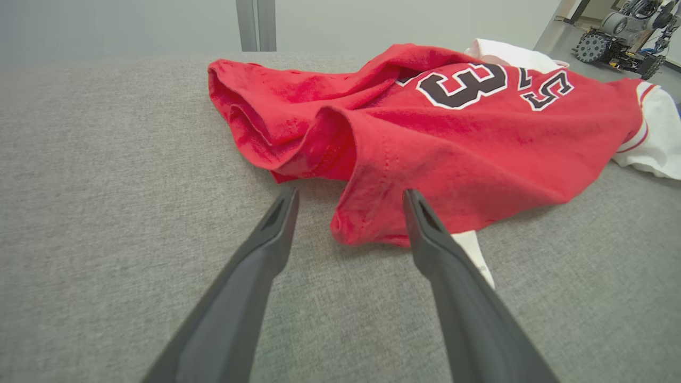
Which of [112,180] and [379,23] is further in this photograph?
[379,23]

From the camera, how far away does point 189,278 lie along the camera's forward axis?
0.364 feet

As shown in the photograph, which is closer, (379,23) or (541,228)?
(541,228)

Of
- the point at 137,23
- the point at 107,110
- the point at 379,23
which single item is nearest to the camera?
the point at 107,110

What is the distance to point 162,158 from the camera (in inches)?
6.04

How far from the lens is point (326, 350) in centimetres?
10.2

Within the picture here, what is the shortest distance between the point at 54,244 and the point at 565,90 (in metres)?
0.365

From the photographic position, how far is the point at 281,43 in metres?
0.595

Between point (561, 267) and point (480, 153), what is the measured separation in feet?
0.263

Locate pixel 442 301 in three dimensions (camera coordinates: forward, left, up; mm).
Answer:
(70, -28, -32)

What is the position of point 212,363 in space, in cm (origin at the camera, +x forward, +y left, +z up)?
(5.3, 2.7, -3.8)

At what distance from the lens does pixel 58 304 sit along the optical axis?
0.317 ft

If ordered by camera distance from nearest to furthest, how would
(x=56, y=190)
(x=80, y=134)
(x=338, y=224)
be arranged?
(x=338, y=224) < (x=56, y=190) < (x=80, y=134)

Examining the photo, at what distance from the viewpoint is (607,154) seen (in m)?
0.184

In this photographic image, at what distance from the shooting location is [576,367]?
4.45 inches

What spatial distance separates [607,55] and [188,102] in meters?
2.836

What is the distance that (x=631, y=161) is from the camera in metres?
0.221

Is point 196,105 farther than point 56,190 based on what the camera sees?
Yes

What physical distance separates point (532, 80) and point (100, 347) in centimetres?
32.8

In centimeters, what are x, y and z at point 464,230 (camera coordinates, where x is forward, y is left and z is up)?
(14.1, -6.8, -2.6)

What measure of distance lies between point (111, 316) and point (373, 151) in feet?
0.392

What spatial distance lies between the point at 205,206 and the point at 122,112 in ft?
0.371

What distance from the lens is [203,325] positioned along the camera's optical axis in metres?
0.056
